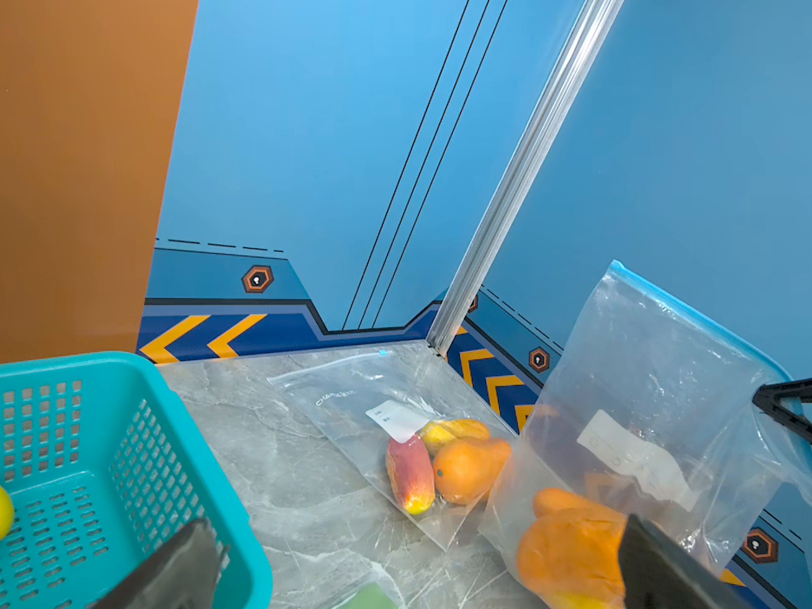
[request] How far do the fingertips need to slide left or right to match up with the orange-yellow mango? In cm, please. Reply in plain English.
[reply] 13.7 cm to the right to line up with the orange-yellow mango.
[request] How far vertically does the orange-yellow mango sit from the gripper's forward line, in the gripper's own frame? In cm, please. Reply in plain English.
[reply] 28.7 cm down in the tool frame.
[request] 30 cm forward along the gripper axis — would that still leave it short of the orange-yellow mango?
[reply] no
